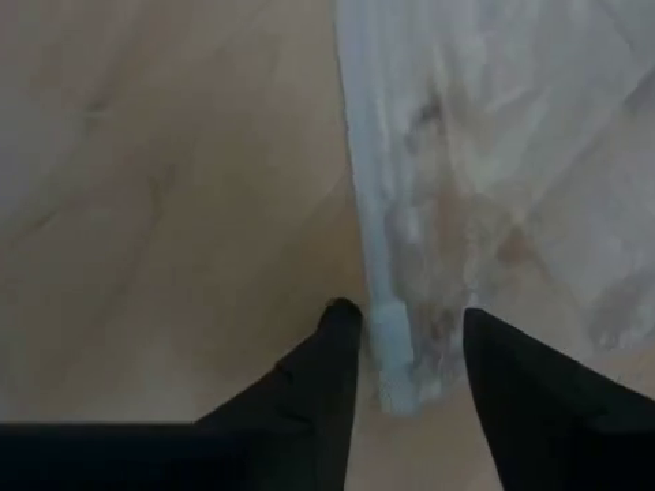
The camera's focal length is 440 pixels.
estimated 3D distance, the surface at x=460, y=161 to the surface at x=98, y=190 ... 71 mm
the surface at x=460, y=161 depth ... 94 mm
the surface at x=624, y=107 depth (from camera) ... 98 mm
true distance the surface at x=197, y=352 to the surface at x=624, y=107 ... 111 mm
